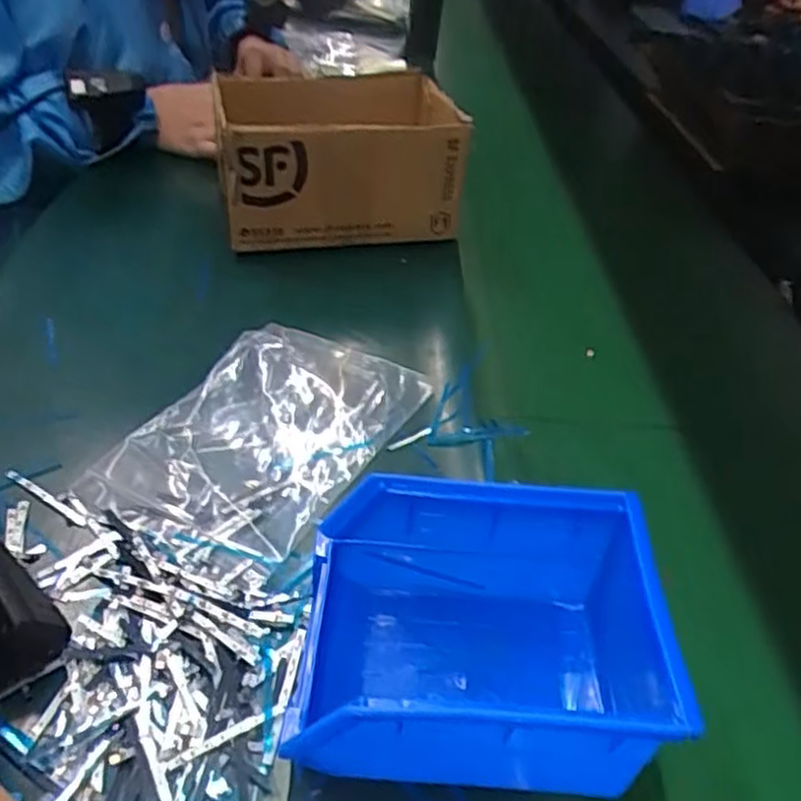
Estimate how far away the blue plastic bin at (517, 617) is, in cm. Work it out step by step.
Opposite edges: (283, 726), (704, 726)
Physical span ~ 17.1 cm
Span in pixels = 704 - 283 = 421 px
Focal length ~ 720 px
Distance from the camera = focal length * physical span / span in pixels = 720 * 17.1 / 421 = 29.2 cm
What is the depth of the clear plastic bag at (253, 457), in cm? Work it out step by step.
Opposite edges: (75, 492), (430, 386)
Physical span ~ 21.6 cm
Span in pixels = sqrt((430 - 75)**2 + (492 - 386)**2) = 370 px
Distance from the camera = focal length * physical span / span in pixels = 720 * 21.6 / 370 = 42.0 cm
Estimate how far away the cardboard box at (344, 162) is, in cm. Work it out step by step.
Opposite edges: (218, 157), (468, 157)
Physical span ~ 22.5 cm
Span in pixels = 468 - 218 = 250 px
Distance from the camera = focal length * physical span / span in pixels = 720 * 22.5 / 250 = 64.8 cm
